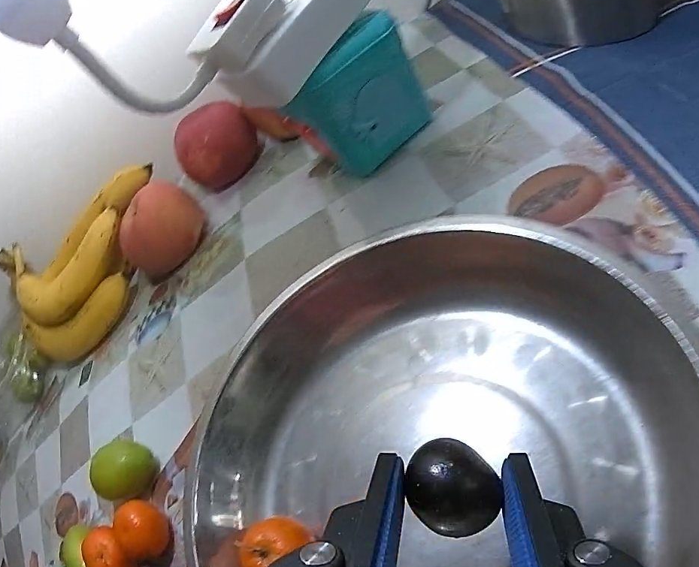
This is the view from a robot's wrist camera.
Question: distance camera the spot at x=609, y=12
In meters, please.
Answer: About 0.244 m from the camera.

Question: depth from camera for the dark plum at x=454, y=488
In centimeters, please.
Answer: It's about 10.3 cm away.

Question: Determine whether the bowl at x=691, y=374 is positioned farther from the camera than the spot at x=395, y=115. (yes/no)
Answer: no

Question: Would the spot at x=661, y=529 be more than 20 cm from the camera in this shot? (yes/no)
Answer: no

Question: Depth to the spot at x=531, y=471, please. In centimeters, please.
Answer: Its depth is about 9.9 cm.

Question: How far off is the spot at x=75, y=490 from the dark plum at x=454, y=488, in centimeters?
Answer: About 36.3 cm apart.

